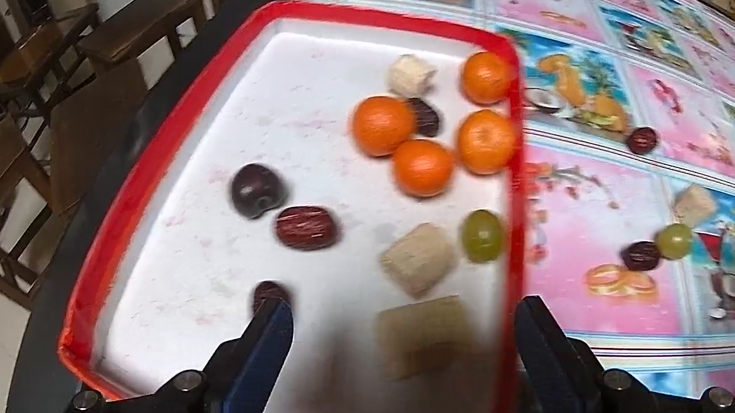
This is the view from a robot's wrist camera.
Operator: How wide should I open the fingers to get around the green grape at x=482, y=235? (in centimeters) Leave out the unit.
Robot: 2.1
Operator: Need the dark wrinkled date at x=301, y=227's length. (in centimeters) Leave out the unit.
Robot: 3.0
Operator: Before I do anything, I need to know how wide the dark wrinkled date at x=301, y=227 is. (in centimeters) Leave out the unit.
Robot: 2.1
Operator: what's the real distance the tray at x=172, y=269 to the dark wrinkled date at x=301, y=227
(in centimeters) Leave out the unit.
Robot: 7.7
